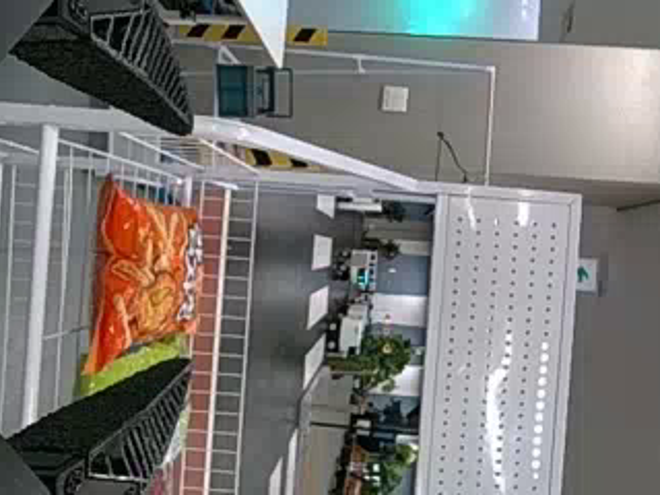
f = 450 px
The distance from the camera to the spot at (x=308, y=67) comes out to 2287 mm.
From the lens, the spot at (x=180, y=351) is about 578 mm away.
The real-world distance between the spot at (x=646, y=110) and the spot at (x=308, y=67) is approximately 1686 mm.
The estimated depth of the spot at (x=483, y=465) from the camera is 587 mm.
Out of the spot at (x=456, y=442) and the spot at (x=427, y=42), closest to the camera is the spot at (x=456, y=442).
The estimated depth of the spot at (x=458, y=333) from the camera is 582 mm.
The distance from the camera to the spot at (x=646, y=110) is 2026 mm.
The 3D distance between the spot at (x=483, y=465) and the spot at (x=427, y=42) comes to 2116 mm.
